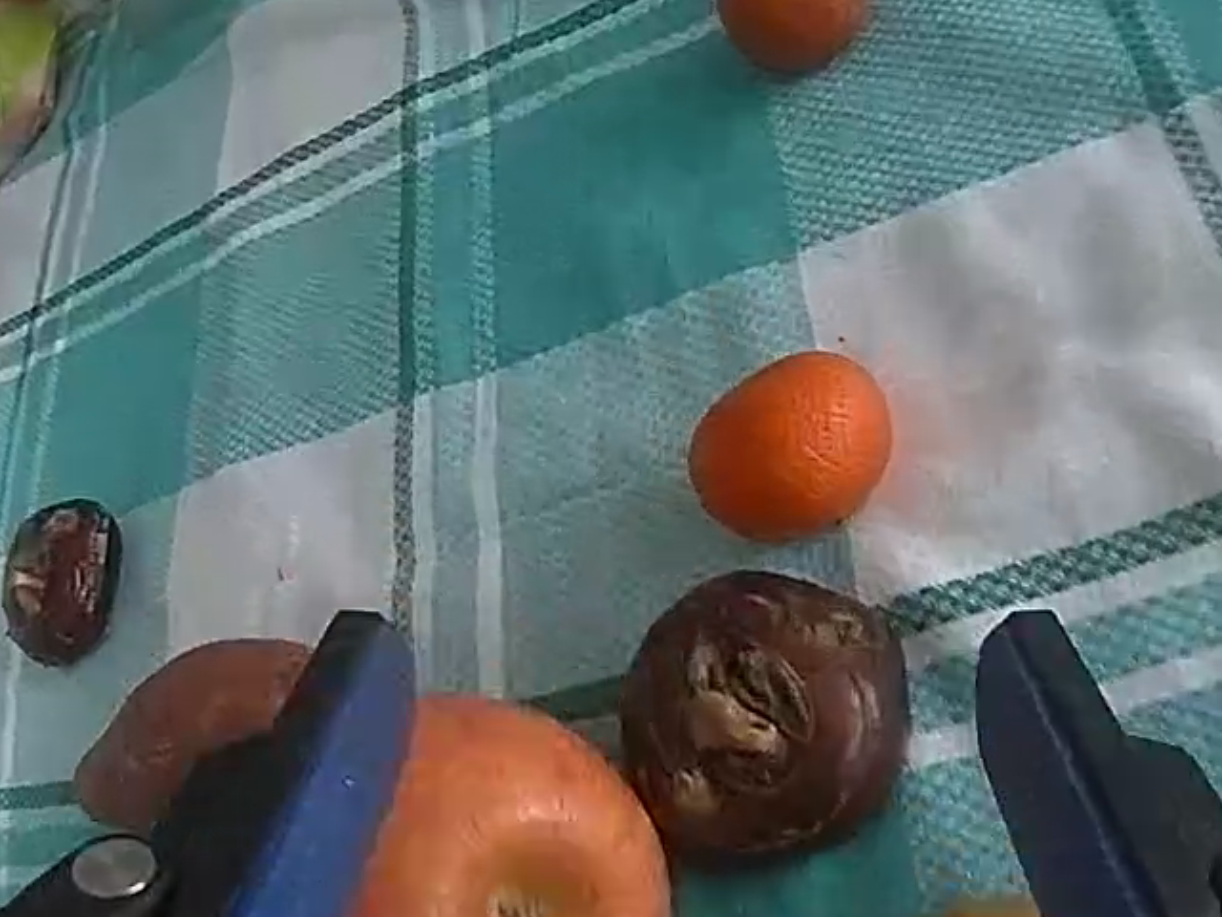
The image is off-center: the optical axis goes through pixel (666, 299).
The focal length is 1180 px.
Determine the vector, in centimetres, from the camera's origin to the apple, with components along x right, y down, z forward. (-2.7, 7.6, 14.3)
